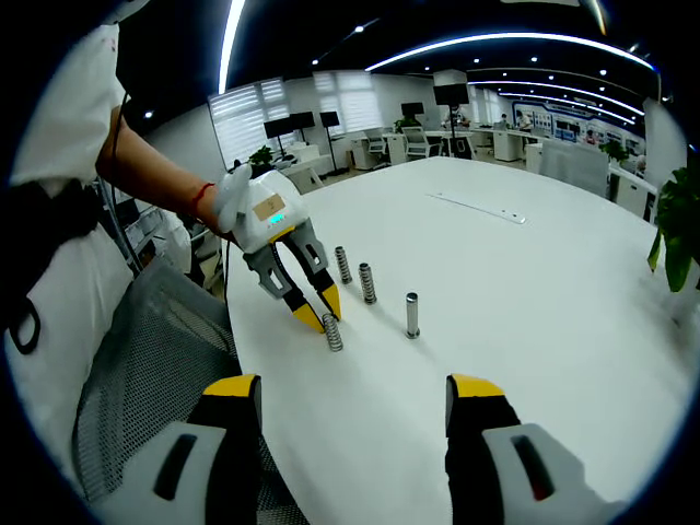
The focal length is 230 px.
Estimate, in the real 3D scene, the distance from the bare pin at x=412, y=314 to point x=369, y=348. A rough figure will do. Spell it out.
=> Six centimetres.
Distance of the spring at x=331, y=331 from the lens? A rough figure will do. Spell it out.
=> Twenty-five centimetres.
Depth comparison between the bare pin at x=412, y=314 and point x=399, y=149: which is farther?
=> Point x=399, y=149.
